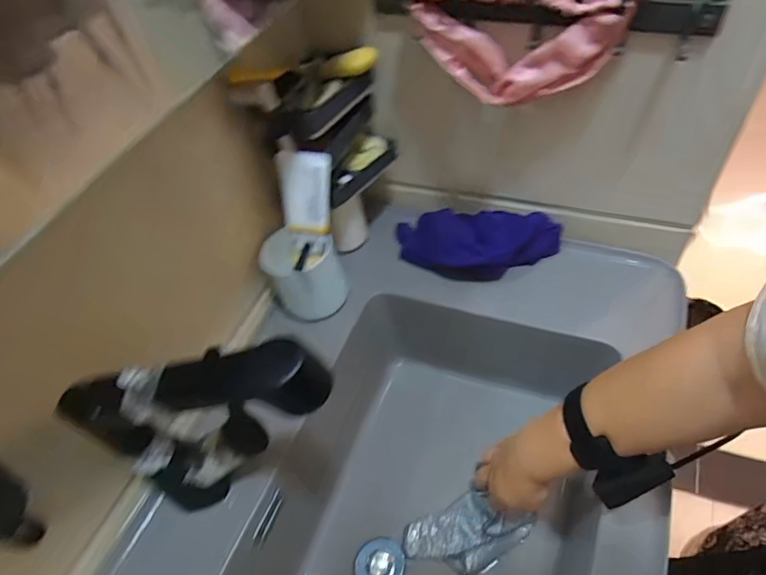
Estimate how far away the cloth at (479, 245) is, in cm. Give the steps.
Endpoints: (398, 244), (561, 247)
Physical size ≈ 22.0 cm
Apparent size = √((561 − 398)² + (247 − 244)²) = 163 px
Focal length ≈ 480 px
Distance = focal length × physical size / apparent size = 480 × 22.0 / 163 = 64.8 cm
